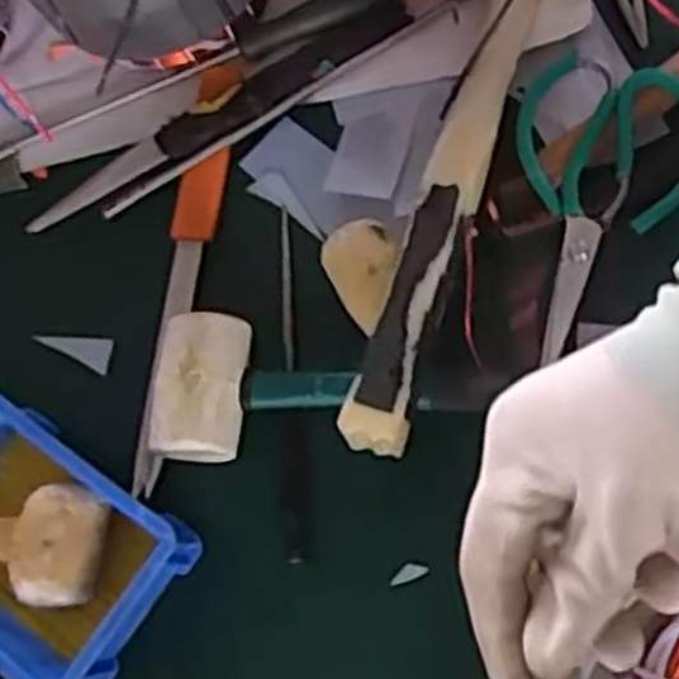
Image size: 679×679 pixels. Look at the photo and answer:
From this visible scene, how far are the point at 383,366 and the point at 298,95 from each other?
214 millimetres

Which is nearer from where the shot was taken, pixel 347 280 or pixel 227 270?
pixel 347 280

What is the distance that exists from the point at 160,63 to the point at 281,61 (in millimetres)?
81

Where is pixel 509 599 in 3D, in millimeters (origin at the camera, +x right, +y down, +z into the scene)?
(52, 78, 301)

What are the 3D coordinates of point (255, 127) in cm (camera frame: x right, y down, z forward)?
(-5.2, -13.3, 60.6)

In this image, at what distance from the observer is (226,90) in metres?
0.609

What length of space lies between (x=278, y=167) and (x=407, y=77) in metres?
0.100

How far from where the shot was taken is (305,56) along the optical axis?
612mm

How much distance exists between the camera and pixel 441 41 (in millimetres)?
600

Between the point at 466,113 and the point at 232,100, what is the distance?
152mm

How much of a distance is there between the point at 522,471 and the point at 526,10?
14.99 inches

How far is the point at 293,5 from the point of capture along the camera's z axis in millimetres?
618

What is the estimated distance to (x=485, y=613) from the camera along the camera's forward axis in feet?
0.993

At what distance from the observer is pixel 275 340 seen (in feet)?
1.867

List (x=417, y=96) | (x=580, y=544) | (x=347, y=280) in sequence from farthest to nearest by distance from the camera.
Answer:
(x=417, y=96) → (x=347, y=280) → (x=580, y=544)

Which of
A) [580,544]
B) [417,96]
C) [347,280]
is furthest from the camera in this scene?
[417,96]

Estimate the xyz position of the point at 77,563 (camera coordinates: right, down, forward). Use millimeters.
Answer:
(-128, 109, 529)

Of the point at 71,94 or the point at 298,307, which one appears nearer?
the point at 298,307

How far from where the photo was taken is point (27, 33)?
0.686 meters

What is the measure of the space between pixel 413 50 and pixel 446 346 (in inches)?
7.91

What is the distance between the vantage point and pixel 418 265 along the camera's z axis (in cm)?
49.5

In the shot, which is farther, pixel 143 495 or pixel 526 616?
pixel 143 495

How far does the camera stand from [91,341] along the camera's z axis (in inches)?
23.92
